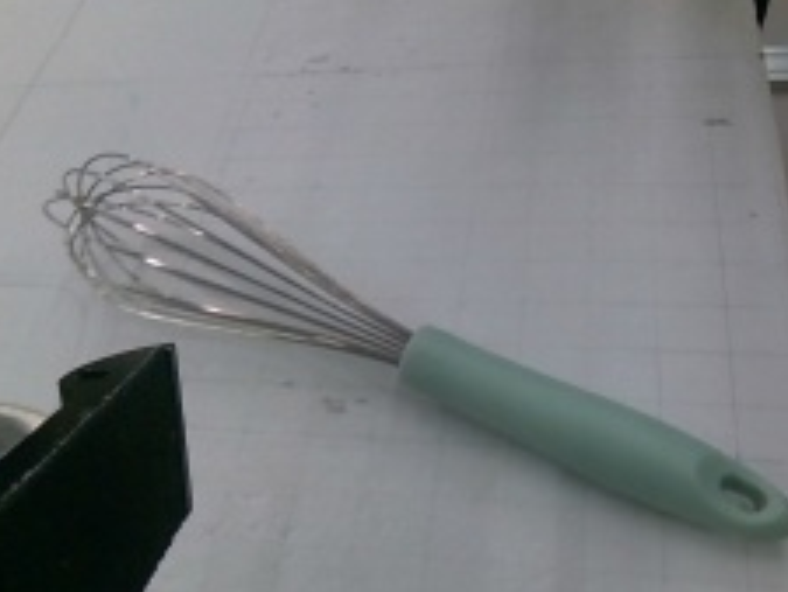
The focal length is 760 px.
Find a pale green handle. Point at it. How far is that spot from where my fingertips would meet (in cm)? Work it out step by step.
Where the fingertips would meet: at (488, 397), depth ≈ 11.4 cm
Pale green handle: at (628, 453), depth ≈ 22.5 cm
Ahead = object depth − fingertip depth = 22.5 − 11.4 = 11.1 cm
Right of the fingertips ≈ 5.1 cm
Down from the fingertips ≈ 2.4 cm
Distance = √(ahead² + right² + down²) = √(11.1² + 5.1² + 2.4²) = 12.4 cm
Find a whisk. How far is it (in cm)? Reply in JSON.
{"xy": [183, 260], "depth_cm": 32.3}
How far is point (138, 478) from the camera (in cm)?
8.9
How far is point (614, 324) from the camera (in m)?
0.272
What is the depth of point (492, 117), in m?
0.340
